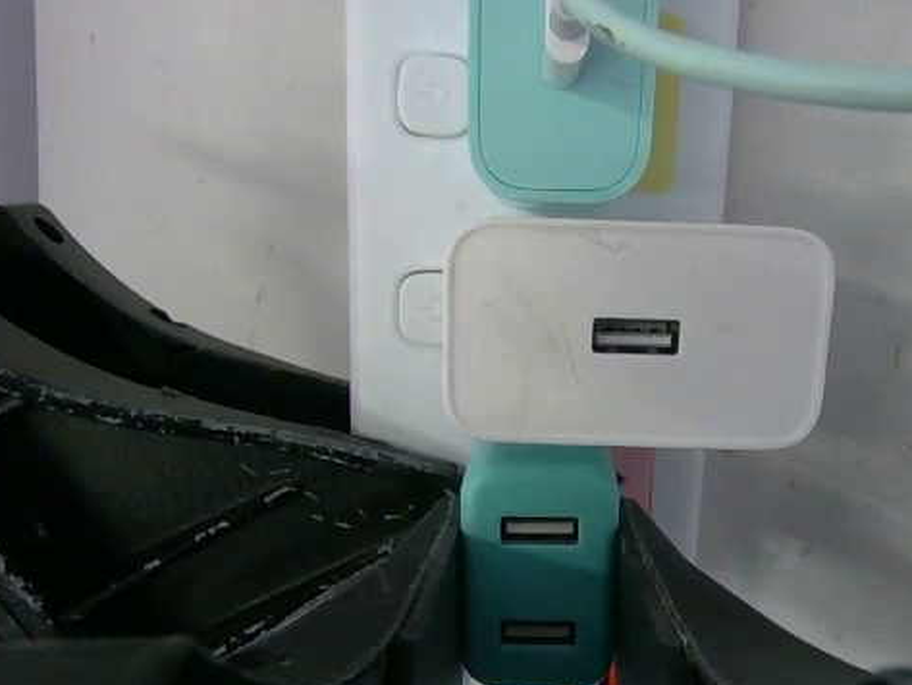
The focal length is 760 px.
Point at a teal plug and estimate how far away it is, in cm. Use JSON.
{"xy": [546, 143], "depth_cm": 11.8}
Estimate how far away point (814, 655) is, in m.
0.077
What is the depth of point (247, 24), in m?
0.292
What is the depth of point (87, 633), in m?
0.144
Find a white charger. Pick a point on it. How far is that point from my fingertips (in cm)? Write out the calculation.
Where the fingertips would meet: at (540, 518), depth ≈ 14.9 cm
White charger: at (598, 332), depth ≈ 10.2 cm
Forward = object depth − fingertip depth = 10.2 − 14.9 = -4.7 cm
Right of the fingertips ≈ 0.8 cm
Down from the fingertips ≈ -3.1 cm
Distance = √(forward² + right² + down²) = √((-4.7)² + 0.8² + (-3.1)²) = 5.7 cm
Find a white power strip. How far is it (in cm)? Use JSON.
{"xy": [419, 193], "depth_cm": 15.0}
